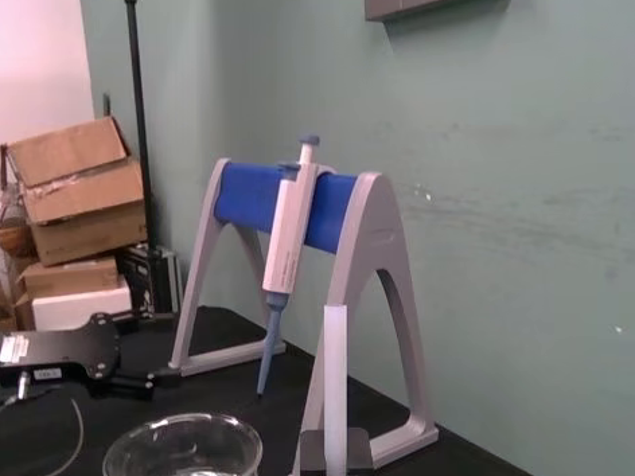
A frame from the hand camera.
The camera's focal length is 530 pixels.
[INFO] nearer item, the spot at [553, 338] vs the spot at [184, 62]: the spot at [553, 338]
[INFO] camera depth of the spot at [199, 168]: 158.9cm
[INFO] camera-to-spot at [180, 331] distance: 66.8cm
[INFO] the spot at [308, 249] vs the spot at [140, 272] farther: the spot at [140, 272]
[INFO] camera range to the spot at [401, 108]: 90.5cm
